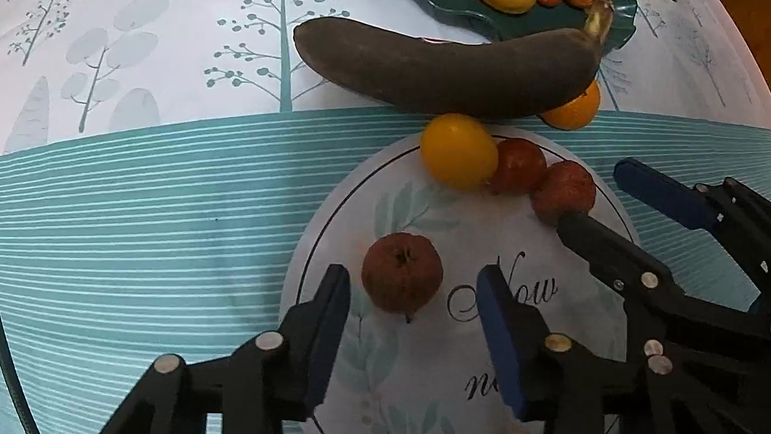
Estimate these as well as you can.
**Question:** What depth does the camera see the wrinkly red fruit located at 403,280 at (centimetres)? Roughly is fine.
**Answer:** 13 centimetres

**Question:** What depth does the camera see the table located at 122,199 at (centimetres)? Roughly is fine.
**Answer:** 13 centimetres

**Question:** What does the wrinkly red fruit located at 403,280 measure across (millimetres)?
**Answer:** 32 millimetres

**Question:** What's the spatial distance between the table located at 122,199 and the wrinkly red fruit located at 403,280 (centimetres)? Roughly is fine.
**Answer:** 14 centimetres

